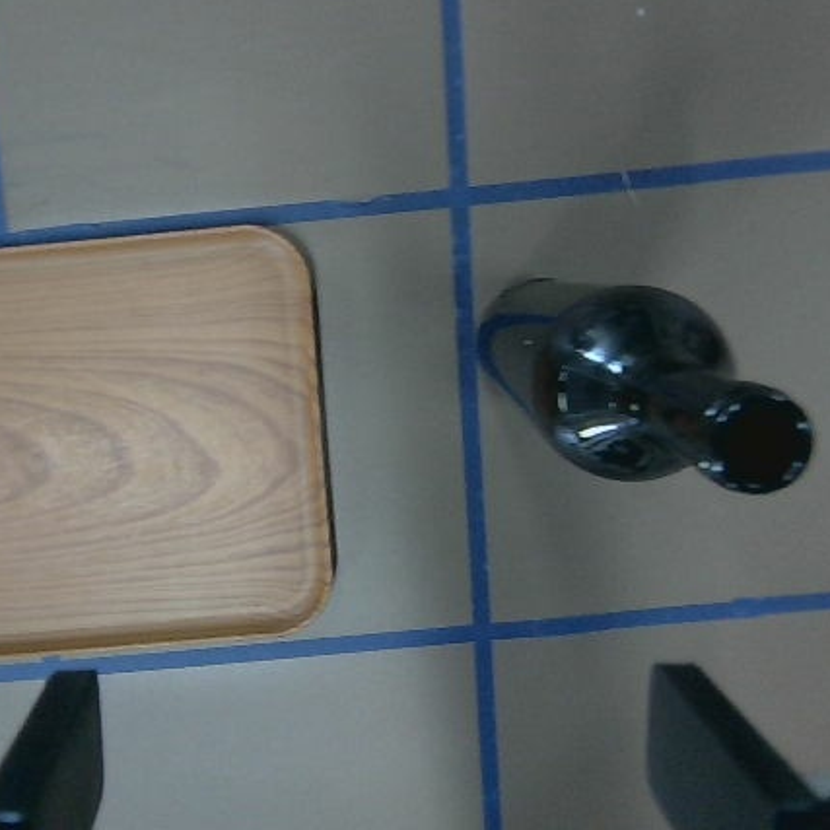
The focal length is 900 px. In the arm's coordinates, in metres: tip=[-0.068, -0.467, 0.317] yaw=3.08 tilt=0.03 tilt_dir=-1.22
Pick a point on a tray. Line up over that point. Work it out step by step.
Tray: pixel (24, 449)
Spot straight below the gripper: (333, 418)
Error right in the picture ~ -0.169 m
Error up in the picture ~ -0.014 m
Picture right, in the arm's axes = (cos(yaw), sin(yaw)) = (cos(3.08), sin(3.08)) = (-0.998, 0.062)
Picture up, in the arm's axes = (-sin(yaw), cos(yaw)) = (-0.062, -0.998)
Move = error right * picture right + error up * picture up = -0.169 * (-0.998, 0.062) + (-0.014) * (-0.062, -0.998) = (0.170, 0.003) m
Target = tip + move = (-0.068, -0.467) + (0.170, 0.003) = (0.102, -0.464) m
Length of the move = sqrt(0.170**2 + 0.003**2) = 0.170 m
Lined up before the move (within 0.02 m)? 0.170 >= 0.02, so no
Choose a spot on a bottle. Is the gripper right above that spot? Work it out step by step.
Bottle: pixel (619, 372)
Spot straight below the gripper: (333, 418)
Error right in the picture ~ 0.095 m
Error up in the picture ~ 0.039 m
Picture right, in the arm's axes = (cos(yaw), sin(yaw)) = (cos(3.08), sin(3.08)) = (-0.998, 0.062)
Picture up, in the arm's axes = (-sin(yaw), cos(yaw)) = (-0.062, -0.998)
Move = error right * picture right + error up * picture up = 0.095 * (-0.998, 0.062) + 0.039 * (-0.062, -0.998) = (-0.097, -0.033) m
Target = tip + move = (-0.068, -0.467) + (-0.097, -0.033) = (-0.165, -0.500) m
Length of the move = sqrt((-0.097)**2 + (-0.033)**2) = 0.102 m
Lined up (within 0.02 m)? 0.102 >= 0.02, so no
